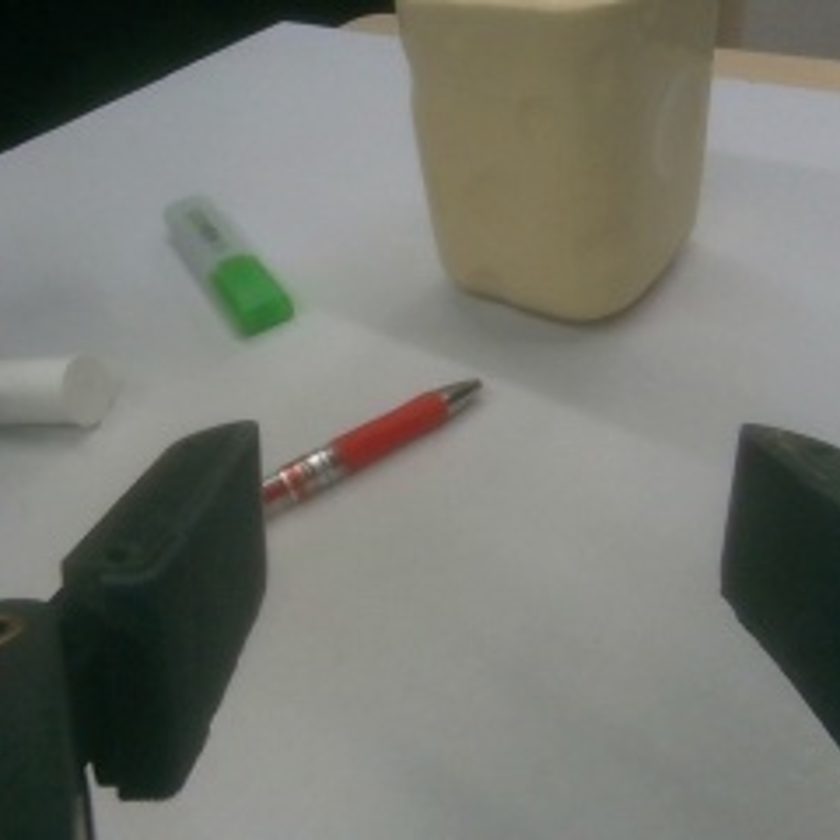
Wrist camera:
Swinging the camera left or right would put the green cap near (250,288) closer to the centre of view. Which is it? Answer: left
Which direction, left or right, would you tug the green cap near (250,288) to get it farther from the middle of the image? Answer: left
